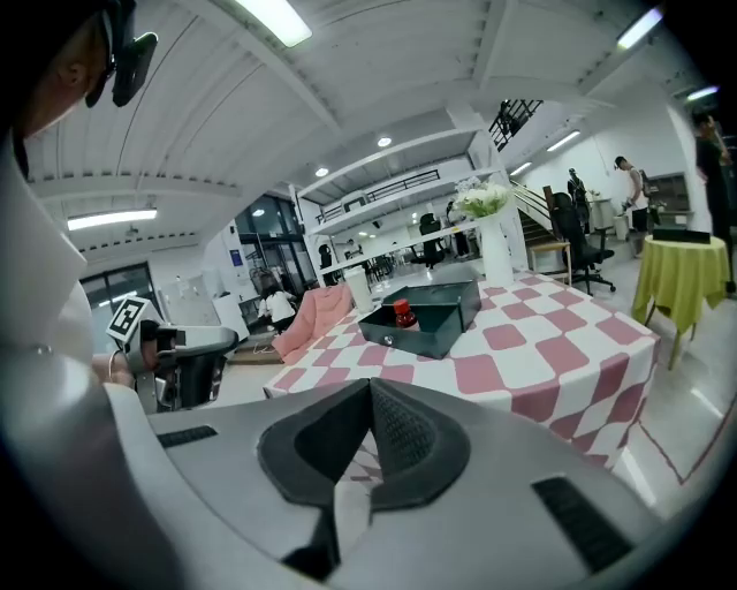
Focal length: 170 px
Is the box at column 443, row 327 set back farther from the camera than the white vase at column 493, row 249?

no

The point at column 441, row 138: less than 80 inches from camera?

yes

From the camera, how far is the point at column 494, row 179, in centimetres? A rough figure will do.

129

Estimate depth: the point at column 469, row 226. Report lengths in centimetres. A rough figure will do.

129

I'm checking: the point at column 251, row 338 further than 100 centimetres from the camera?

yes

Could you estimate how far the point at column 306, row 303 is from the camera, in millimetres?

1720

